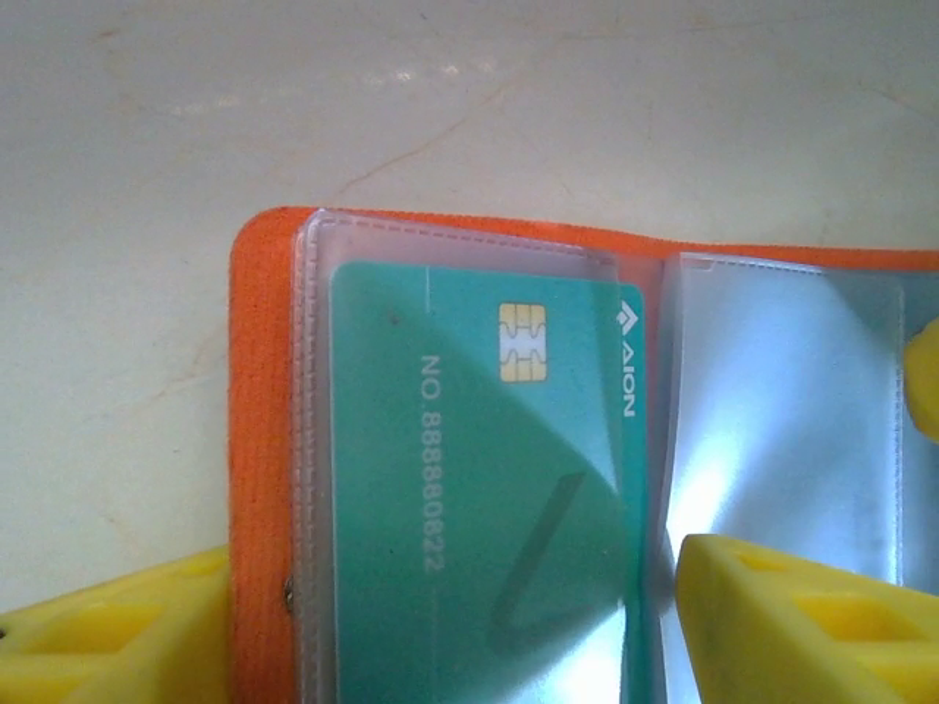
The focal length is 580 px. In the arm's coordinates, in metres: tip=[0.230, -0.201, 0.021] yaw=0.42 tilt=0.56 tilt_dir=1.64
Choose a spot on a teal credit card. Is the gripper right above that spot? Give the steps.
Teal credit card: pixel (490, 389)
Spot straight below the gripper: (479, 565)
Offset right in the image ≈ -0.003 m
Offset up in the image ≈ 0.029 m
Image right, in the arm's axes = (cos(yaw), sin(yaw)) = (cos(0.42), sin(0.42)) = (0.913, 0.408)
Image up, in the arm's axes = (-sin(yaw), cos(yaw)) = (-0.408, 0.913)
Move = offset right · image right + offset up · image up = -0.003 · (0.913, 0.408) + 0.029 · (-0.408, 0.913) = (-0.015, 0.025) m
Goal = tip + move = (0.230, -0.201) + (-0.015, 0.025) = (0.215, -0.176) m
Length of the move = √((-0.015)² + 0.025²) = 0.029 m
Lined up (within 0.02 m)? 0.029 ≥ 0.02, so no
